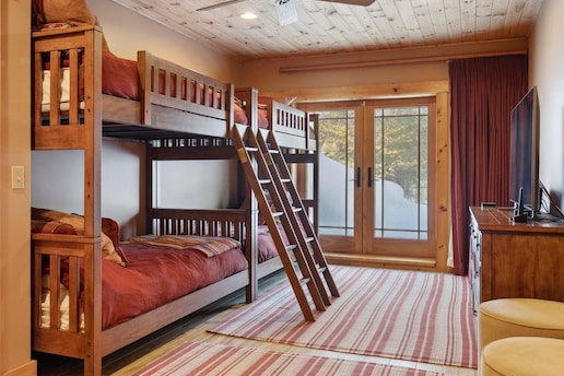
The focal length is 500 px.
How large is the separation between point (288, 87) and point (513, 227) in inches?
157

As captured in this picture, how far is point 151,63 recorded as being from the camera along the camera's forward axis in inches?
113

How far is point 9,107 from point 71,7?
1.96 feet

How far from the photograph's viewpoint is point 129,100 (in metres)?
2.74

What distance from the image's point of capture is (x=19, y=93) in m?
2.42

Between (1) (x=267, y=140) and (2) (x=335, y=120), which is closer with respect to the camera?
(1) (x=267, y=140)

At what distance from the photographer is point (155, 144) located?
189 inches

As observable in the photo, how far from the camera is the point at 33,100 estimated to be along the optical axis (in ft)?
8.35

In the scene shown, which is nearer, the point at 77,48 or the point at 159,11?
the point at 77,48

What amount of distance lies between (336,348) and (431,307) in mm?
1304

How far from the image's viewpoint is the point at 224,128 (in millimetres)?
3794

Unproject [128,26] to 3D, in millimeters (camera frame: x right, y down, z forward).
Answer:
(-1306, -1371, 4196)

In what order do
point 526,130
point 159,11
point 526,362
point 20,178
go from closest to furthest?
point 526,362
point 20,178
point 526,130
point 159,11

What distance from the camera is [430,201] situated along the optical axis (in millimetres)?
5810

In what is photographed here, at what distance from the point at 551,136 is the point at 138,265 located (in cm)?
305

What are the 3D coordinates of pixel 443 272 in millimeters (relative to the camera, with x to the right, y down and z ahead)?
(1751, 920, 5557)

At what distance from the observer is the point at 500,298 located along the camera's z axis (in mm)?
2596

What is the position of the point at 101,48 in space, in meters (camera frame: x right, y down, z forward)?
(-0.90, -0.70, 2.46)

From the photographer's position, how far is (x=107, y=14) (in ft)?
12.9

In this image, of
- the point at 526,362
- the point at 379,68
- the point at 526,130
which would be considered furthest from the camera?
the point at 379,68

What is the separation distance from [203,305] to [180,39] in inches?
110

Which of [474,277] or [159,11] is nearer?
[474,277]

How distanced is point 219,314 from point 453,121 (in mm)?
3271
